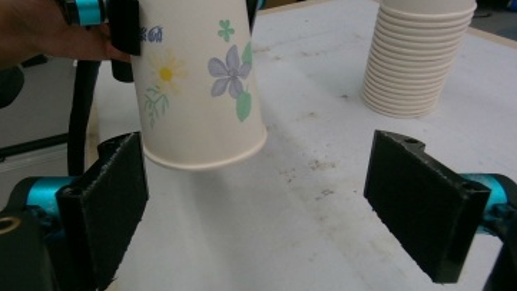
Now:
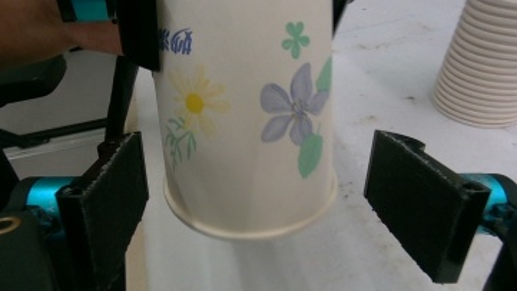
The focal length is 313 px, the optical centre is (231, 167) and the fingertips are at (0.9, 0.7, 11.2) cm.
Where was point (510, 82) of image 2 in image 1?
[416, 79]
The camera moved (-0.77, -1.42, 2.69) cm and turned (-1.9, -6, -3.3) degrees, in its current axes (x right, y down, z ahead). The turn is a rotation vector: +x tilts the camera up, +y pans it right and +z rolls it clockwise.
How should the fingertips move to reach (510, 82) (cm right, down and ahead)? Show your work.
In image 1: (416, 79)
Lens distortion: small
Corrected for the turn = (416, 79) rotated by (1.9, 6, 3.3) degrees = (471, 74)
Parallax in x = 471 - 510 = -39 px
Pixels from centre = 471 - 231 = 240 px
Depth = (focal length · move right - pixels from centre · move ahead) / parallax = (313 · (-0.77) - 240 · 2.69) / (-39) = (-241.01 - 645.6) / (-39) = -886.61 / (-39) = 22.7 cm
Right of the camera ≈ 20.5 cm
Down from the camera ≈ -6.2 cm
Offset = (right, down, depth) - fingertips = (20.5, -6.2, 22.7) - (0.9, 0.7, 11.2) = (19.6, -6.9, 11.5) cm
Between the fingers? no
